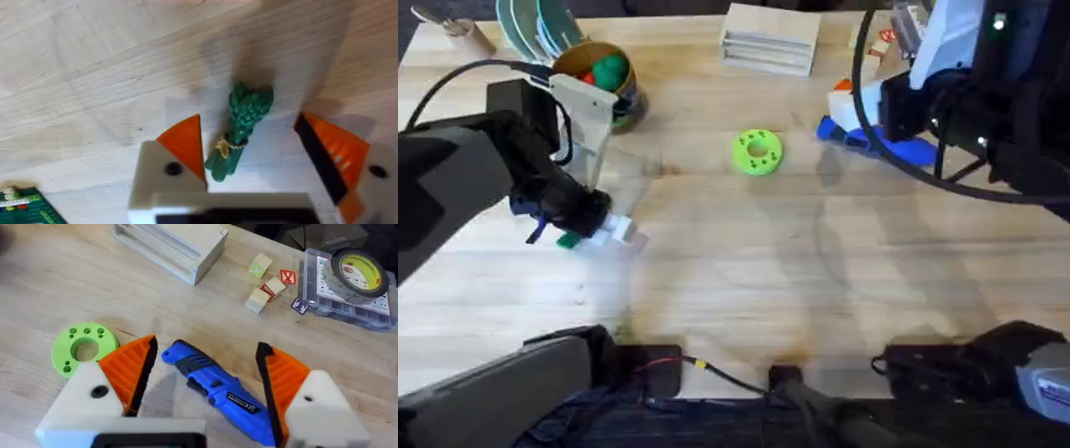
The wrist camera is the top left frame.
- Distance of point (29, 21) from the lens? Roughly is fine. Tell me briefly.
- Around 19 cm.
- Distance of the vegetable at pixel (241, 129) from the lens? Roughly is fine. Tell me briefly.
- Around 18 cm.
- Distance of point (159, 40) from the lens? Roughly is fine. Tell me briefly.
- Around 18 cm.
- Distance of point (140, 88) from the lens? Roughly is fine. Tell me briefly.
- Around 21 cm.
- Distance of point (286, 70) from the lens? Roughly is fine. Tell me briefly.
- Around 18 cm.
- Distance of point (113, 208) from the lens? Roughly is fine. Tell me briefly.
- Around 31 cm.
